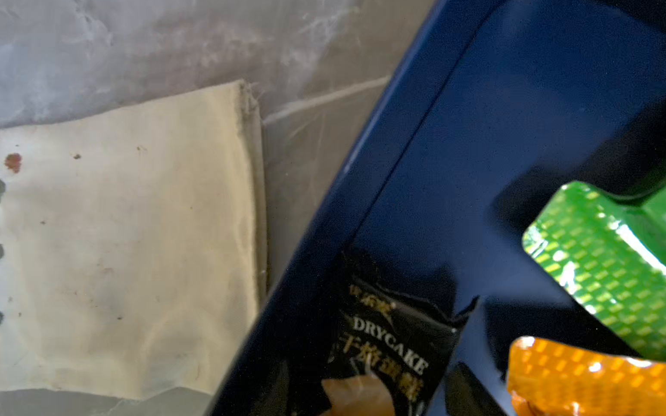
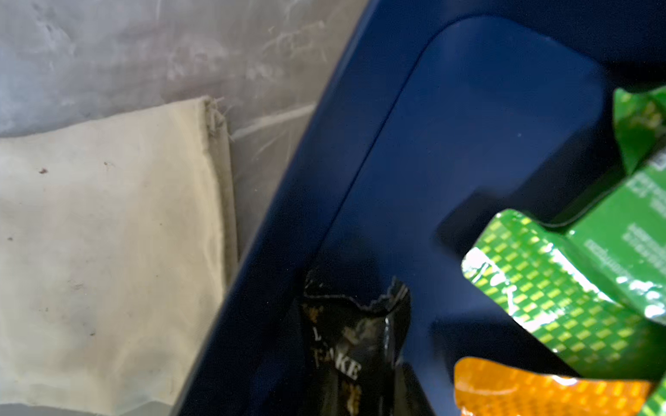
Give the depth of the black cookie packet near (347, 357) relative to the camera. 8.1 cm
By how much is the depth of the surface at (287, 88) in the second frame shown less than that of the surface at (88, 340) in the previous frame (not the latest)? 3.6 cm
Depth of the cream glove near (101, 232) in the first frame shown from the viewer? 15.5 cm
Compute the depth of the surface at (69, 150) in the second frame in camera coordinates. 15.1 cm
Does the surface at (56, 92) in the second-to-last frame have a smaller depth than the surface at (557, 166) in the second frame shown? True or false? false
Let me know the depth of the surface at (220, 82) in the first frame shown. 13.8 cm
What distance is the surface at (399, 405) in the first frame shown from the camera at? 9.1 cm
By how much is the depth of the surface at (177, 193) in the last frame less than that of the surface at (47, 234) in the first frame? 3.2 cm
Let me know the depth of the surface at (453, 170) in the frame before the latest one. 10.2 cm
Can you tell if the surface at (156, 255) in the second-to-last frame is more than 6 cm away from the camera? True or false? true
